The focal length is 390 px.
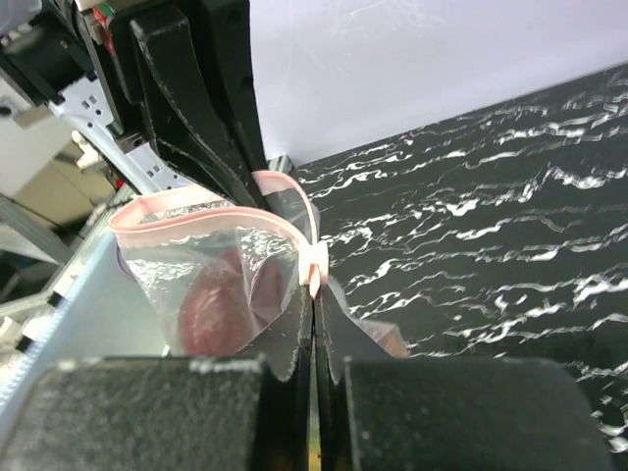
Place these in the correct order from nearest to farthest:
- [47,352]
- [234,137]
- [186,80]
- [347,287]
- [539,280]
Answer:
[186,80], [234,137], [539,280], [347,287], [47,352]

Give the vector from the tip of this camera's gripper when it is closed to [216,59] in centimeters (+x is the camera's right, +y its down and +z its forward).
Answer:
(-4.5, -10.2, 2.6)

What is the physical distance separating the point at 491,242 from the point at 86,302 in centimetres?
77.1

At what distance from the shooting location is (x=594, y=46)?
2.025ft

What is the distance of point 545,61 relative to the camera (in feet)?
2.103

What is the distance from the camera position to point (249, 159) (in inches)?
8.22

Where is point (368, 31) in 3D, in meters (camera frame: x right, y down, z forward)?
(0.085, -0.351, 0.645)

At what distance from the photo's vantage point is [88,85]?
0.447 metres

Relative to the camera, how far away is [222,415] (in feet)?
0.101

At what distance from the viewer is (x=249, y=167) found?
21.1 cm

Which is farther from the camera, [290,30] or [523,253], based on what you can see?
[290,30]

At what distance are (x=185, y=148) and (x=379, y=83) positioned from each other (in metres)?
0.574

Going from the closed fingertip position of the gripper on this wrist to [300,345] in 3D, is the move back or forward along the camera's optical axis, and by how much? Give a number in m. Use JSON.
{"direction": "back", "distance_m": 0.062}

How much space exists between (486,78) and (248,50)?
62.1cm

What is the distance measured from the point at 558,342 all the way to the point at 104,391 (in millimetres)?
420

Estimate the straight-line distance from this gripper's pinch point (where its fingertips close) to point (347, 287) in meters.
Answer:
0.373

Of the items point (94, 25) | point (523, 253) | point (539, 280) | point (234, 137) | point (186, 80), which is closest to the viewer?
point (94, 25)

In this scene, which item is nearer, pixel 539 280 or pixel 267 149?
pixel 539 280

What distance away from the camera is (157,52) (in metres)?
0.156

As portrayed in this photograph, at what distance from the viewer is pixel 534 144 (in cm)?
55.2

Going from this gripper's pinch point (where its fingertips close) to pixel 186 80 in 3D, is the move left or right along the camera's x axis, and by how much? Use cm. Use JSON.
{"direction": "left", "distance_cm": 5.7}

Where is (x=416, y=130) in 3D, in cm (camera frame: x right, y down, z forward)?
(18.0, -20.1, 70.2)

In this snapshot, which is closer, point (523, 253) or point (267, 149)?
point (523, 253)

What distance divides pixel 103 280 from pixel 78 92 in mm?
496

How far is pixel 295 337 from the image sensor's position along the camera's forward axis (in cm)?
9.0

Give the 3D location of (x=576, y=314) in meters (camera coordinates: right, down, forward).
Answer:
(0.253, 0.073, 0.372)

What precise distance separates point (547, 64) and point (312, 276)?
2.329 ft
